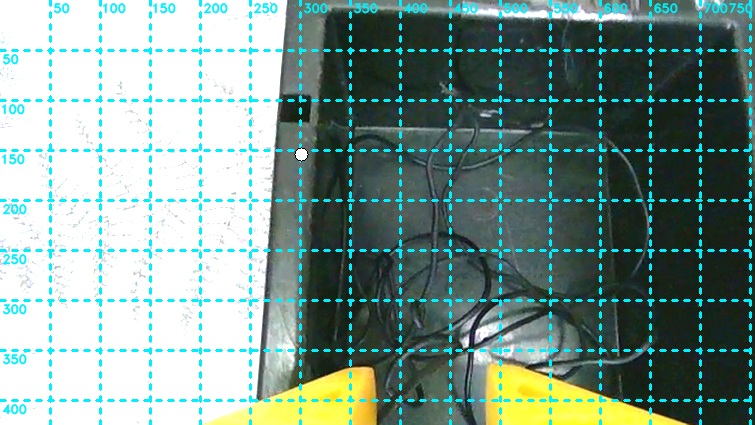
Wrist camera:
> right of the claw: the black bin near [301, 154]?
No
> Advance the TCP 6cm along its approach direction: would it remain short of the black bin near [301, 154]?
No
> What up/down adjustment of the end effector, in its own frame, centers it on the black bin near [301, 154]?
Moving 3.3cm up aligns it.
